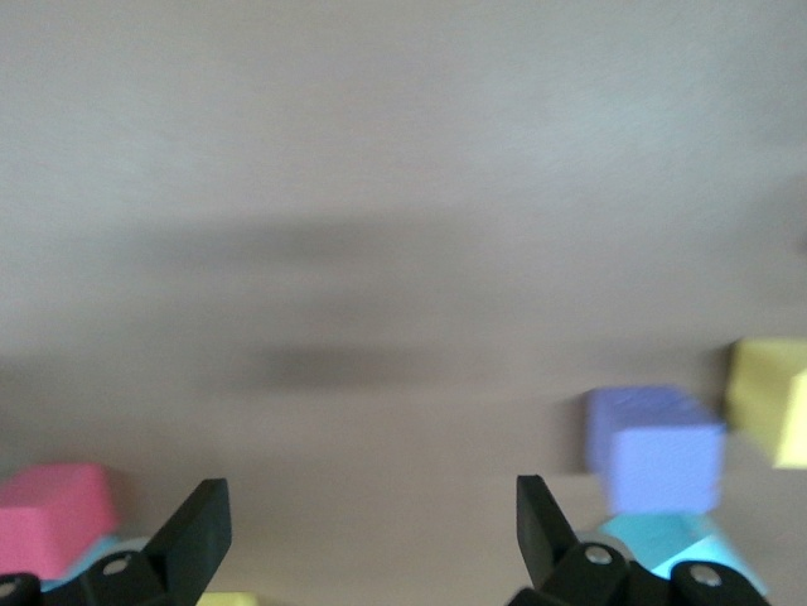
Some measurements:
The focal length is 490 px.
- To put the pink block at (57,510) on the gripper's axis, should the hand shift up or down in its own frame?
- down
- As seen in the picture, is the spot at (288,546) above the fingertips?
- no
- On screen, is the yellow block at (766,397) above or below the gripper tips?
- above
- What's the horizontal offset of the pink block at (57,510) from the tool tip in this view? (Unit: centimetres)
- 23.9 centimetres to the left
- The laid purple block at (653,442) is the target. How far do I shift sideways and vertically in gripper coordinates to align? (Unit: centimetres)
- 16.0 centimetres to the right, 3.7 centimetres down
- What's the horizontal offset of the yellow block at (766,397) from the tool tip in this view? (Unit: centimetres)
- 23.5 centimetres to the right
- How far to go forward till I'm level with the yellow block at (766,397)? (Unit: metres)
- 0.133 metres
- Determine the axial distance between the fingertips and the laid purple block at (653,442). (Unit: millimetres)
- 121 millimetres
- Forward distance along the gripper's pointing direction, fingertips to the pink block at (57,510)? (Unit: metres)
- 0.175 metres
